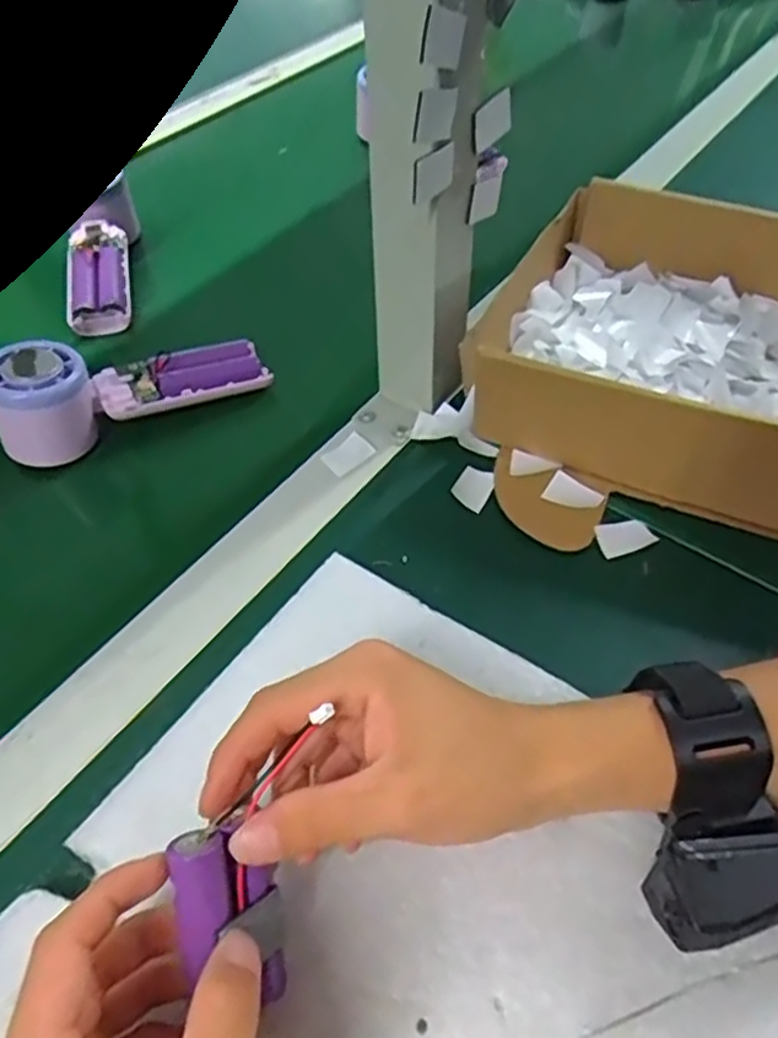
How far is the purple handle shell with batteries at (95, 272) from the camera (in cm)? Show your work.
Endpoints: (99, 220), (99, 337)
Actual size ≈ 8.7 cm
Size in pixels = 337 - 220 = 117 px
Focal length ≈ 760 px
Depth = focal length × actual size / size in pixels = 760 × 8.7 / 117 = 56.5 cm
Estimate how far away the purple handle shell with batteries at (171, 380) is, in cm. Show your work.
Endpoints: (95, 400), (262, 362)
Actual size ≈ 10.9 cm
Size in pixels = √((262 - 95)² + (400 - 362)²) = 171 px
Depth = focal length × actual size / size in pixels = 760 × 10.9 / 171 = 48.4 cm
